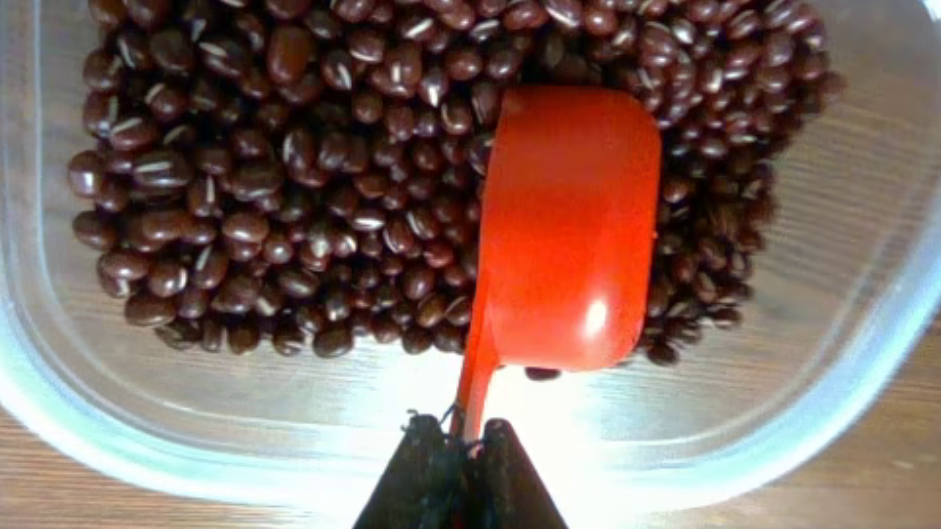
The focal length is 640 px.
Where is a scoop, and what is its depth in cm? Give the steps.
Position in the image: (574, 162)
Endpoints: (479, 257), (647, 279)
Size in the image = √((647 − 479)² + (279 − 257)²) = 169 px
True size ≈ 2.8 cm
Depth = focal length × true size / size in the image = 640 × 2.8 / 169 = 10.6 cm
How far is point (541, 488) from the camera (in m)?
0.07
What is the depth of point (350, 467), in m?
0.20
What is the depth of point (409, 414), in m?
0.20
